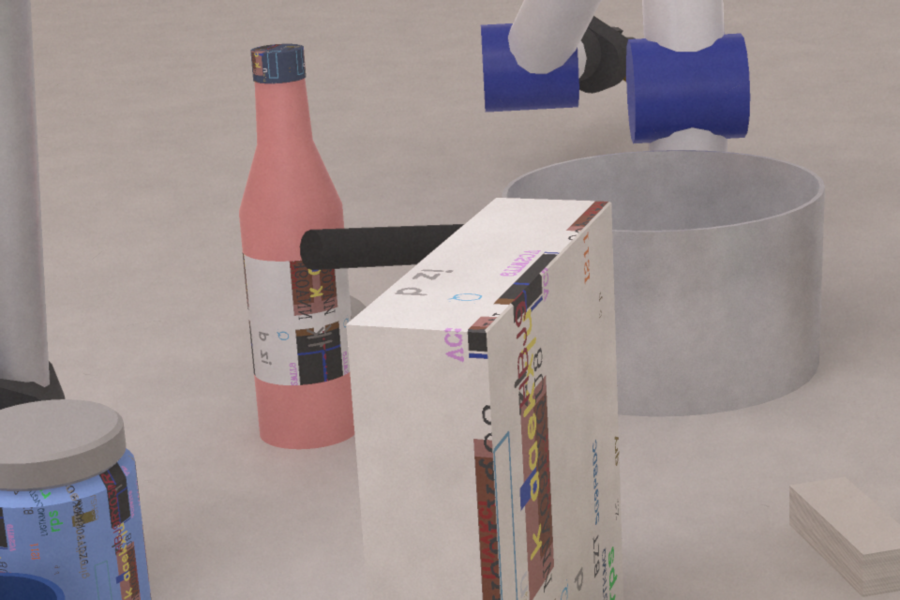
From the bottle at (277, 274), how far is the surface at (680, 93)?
About 0.37 metres
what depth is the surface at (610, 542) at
About 0.85 metres
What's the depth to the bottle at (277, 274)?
About 1.06 metres
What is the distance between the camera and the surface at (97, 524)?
About 0.76 metres
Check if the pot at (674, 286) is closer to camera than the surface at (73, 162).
Yes
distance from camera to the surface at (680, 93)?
About 1.28 metres
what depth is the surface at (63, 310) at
About 1.37 metres
